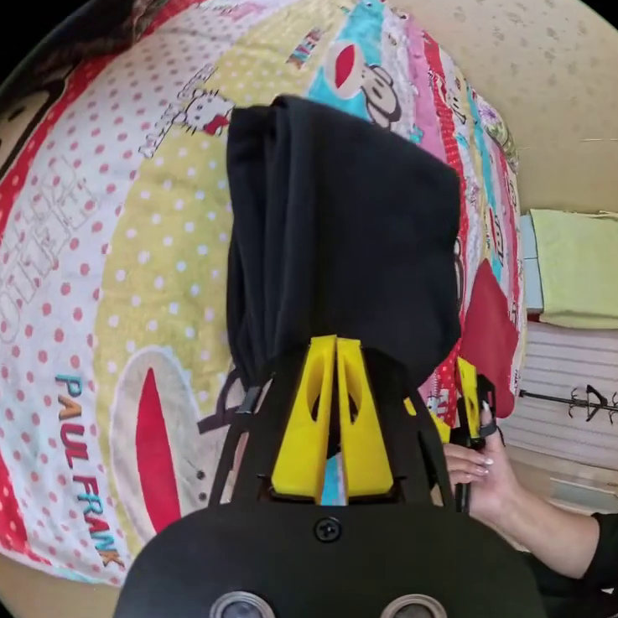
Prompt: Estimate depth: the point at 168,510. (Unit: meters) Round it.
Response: 0.11 meters

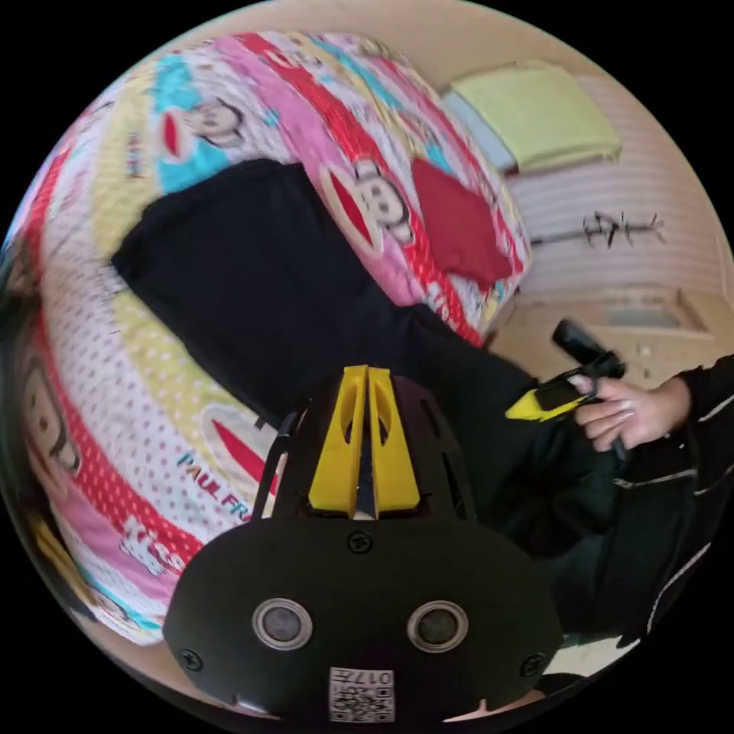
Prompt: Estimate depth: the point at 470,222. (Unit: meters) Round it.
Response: 0.39 meters

